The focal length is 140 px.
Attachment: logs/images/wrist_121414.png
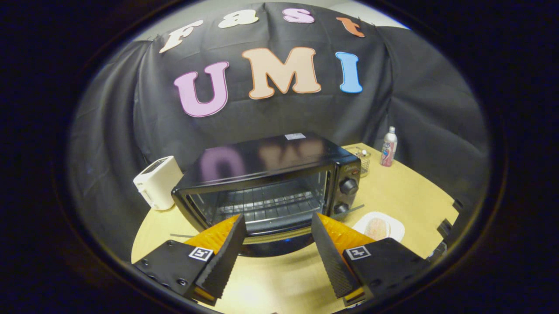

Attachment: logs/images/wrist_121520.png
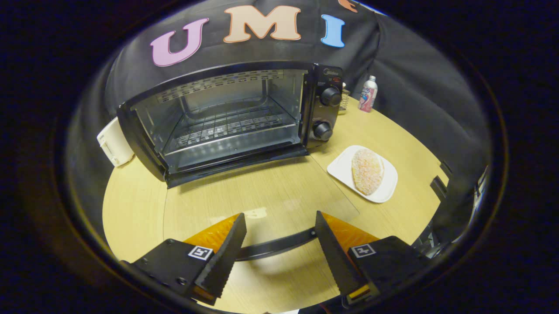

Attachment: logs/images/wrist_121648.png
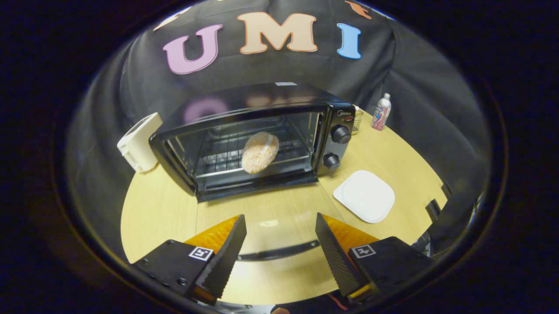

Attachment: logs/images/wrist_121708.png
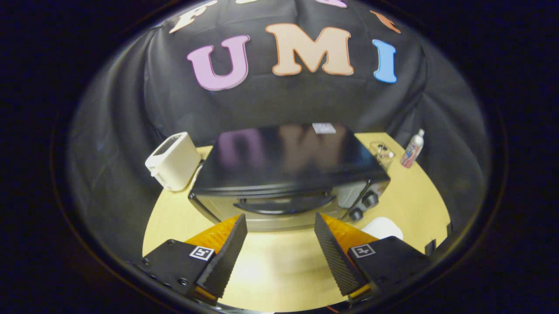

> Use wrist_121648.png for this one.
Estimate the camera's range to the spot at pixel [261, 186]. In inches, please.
That's 11.3 in.
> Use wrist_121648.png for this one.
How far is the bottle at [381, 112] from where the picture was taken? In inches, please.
Looks like 17.3 in.
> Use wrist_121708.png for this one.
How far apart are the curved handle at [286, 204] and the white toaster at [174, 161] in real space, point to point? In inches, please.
My estimate is 16.6 in.
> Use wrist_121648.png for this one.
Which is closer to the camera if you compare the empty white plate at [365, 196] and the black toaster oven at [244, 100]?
The black toaster oven is closer.
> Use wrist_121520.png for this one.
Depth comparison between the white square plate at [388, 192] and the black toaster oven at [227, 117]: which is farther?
I think the black toaster oven.
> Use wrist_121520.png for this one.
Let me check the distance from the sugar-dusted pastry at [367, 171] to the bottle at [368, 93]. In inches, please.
About 16.4 in apart.
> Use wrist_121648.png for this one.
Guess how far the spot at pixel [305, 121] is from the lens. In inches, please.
That's 11.0 in.
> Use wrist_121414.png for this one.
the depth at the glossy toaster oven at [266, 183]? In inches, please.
That's 8.0 in.
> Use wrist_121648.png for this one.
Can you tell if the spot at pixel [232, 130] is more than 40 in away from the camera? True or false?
false
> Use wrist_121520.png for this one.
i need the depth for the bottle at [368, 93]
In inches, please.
Approximately 16.8 in.
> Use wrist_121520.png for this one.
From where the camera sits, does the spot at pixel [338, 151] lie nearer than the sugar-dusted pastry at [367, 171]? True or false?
false
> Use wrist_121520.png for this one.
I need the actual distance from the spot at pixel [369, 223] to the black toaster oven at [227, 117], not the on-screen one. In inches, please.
15.2 in
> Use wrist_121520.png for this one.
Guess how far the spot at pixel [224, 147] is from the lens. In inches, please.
Approximately 9.1 in.
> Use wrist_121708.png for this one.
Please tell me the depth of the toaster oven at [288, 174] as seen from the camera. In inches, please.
8.2 in.
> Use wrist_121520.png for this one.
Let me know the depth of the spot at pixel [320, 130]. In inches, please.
9.3 in from the camera.
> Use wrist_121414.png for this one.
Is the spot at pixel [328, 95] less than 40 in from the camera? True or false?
true
